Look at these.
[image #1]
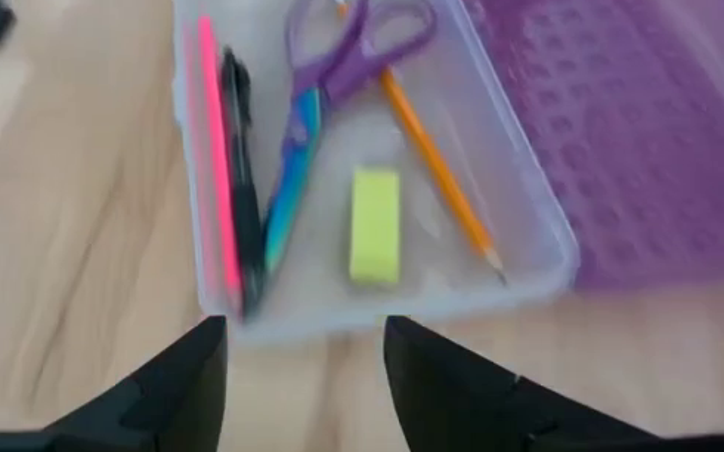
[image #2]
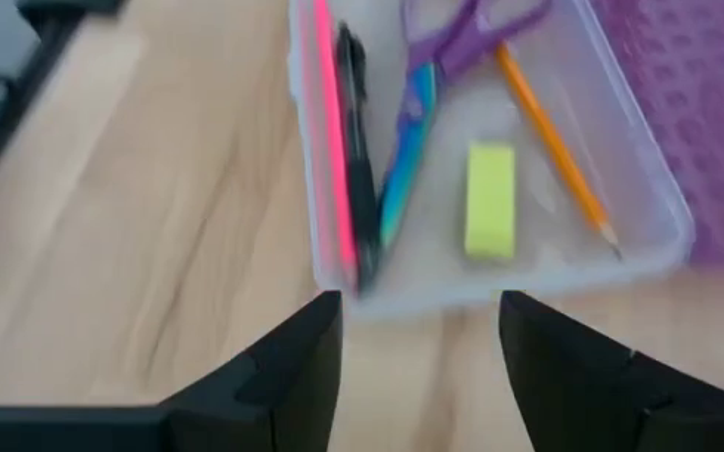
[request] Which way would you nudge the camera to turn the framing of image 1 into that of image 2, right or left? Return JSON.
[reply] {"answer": "left"}
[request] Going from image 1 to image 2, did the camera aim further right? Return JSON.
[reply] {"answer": "no"}
